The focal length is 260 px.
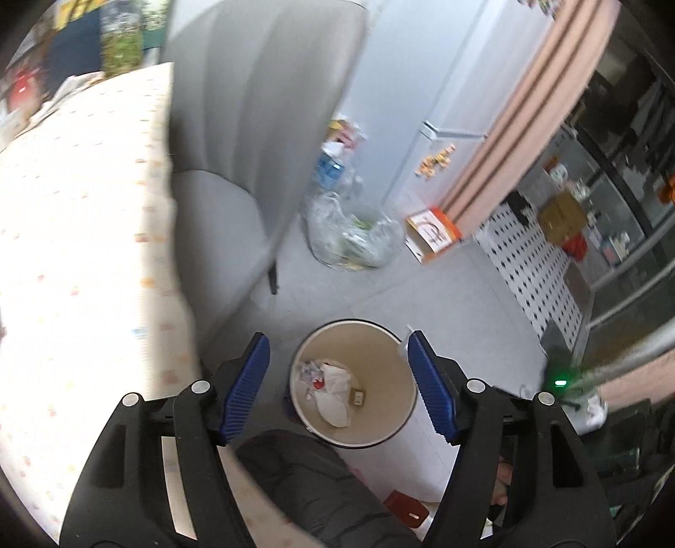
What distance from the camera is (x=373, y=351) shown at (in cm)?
54.8

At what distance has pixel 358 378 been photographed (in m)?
0.642

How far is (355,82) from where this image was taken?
33.25 inches

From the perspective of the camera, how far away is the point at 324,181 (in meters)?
0.916

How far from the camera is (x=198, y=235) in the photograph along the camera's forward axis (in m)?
0.464

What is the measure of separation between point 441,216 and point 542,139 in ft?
2.172

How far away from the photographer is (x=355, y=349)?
0.577 metres

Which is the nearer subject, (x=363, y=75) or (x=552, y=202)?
(x=363, y=75)

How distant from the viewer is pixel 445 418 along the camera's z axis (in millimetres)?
67

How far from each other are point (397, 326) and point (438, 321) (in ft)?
0.690

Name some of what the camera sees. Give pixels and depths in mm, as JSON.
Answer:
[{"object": "bin", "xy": [405, 405], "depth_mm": 438}]

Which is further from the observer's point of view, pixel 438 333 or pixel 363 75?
pixel 438 333

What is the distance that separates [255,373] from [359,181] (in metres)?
1.051

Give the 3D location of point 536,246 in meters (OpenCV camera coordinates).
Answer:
(1.637, -0.191, 1.662)

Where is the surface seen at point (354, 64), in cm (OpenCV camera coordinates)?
(2.5, -30.1, 29.2)

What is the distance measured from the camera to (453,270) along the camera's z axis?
3.995ft

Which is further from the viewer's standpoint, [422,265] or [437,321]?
[422,265]

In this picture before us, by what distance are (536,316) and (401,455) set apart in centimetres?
120.3
